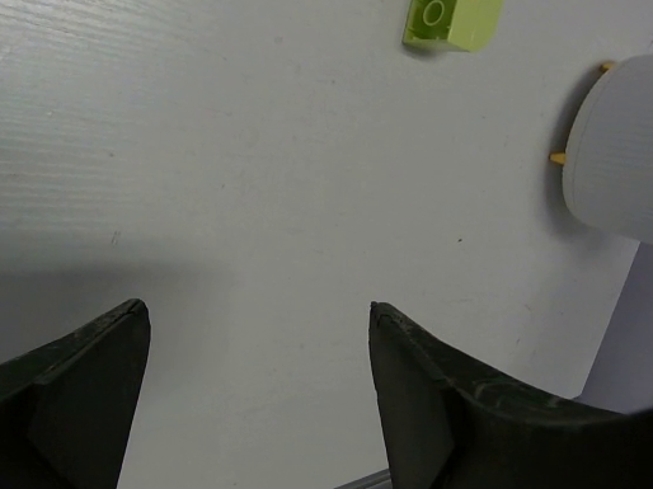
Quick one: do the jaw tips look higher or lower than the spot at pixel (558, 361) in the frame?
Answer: higher
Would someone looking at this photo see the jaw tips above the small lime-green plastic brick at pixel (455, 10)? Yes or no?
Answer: no
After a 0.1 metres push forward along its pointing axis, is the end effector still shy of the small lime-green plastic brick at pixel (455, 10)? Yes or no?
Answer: yes
